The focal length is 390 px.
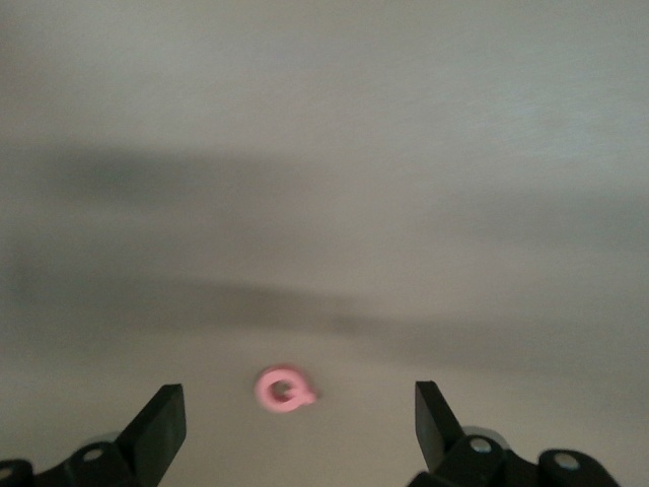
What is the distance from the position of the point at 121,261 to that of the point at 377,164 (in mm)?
176

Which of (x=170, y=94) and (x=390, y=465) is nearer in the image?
(x=170, y=94)

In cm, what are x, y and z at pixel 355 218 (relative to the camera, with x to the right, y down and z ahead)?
(1.8, -1.6, 24.2)

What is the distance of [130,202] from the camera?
246mm

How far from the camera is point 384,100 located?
0.23 metres

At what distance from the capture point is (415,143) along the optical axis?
0.23m

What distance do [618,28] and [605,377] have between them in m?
0.21

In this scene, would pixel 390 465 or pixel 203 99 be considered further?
pixel 390 465

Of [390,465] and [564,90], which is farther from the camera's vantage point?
[390,465]

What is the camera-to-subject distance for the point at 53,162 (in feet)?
0.80

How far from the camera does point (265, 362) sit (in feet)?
0.88

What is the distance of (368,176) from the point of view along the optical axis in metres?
0.24

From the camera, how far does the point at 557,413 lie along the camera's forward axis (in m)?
0.27

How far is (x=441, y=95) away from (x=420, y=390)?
164 millimetres

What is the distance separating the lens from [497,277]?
247mm

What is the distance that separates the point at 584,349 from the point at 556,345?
0.02 m

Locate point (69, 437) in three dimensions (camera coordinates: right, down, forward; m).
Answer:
(-0.192, 0.144, 0.290)
